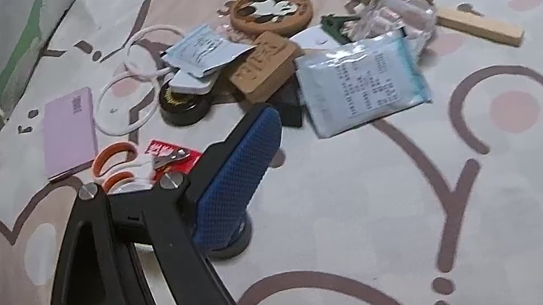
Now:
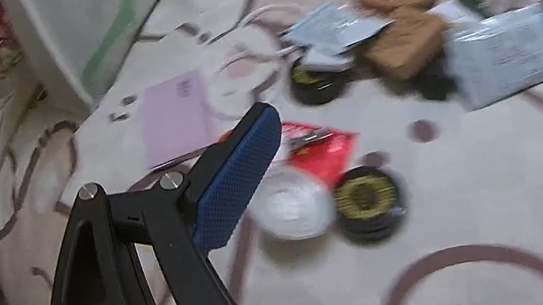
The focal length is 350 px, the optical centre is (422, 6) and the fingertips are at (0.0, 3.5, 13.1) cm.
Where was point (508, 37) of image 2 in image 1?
[360, 66]
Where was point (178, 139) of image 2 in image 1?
[72, 152]
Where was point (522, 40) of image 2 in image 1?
[374, 69]
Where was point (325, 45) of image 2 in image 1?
[191, 68]
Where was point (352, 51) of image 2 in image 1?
[214, 75]
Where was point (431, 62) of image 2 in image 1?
[281, 88]
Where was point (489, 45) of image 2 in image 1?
[339, 74]
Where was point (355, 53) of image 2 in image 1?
[216, 76]
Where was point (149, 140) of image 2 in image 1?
[48, 153]
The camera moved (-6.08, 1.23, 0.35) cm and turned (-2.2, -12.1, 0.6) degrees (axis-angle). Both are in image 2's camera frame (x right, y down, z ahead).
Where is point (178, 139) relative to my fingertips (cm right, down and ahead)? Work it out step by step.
Same point in image 1: (72, 152)
Lens distortion: too large to triangulate
Depth by eye ~ 21.7 cm
Right of the camera ~ -19.8 cm
Down from the camera ~ 10.7 cm
From the fingertips = (right, down, depth) - fingertips = (-19.8, 10.7, 21.7) - (0.0, 3.5, 13.1) = (-19.8, 7.2, 8.6) cm
Would the fingertips close on that exact spot? no
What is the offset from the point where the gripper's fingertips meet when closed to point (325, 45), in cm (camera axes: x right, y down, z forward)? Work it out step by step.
Same point in image 1: (191, 68)
Lens distortion: too large to triangulate
Depth by eye ~ 29.1 cm
Right of the camera ~ -8.4 cm
Down from the camera ~ 3.3 cm
From the fingertips = (right, down, depth) - fingertips = (-8.4, 3.3, 29.1) - (0.0, 3.5, 13.1) = (-8.4, -0.2, 16.0) cm
Would the fingertips close on that exact spot? no
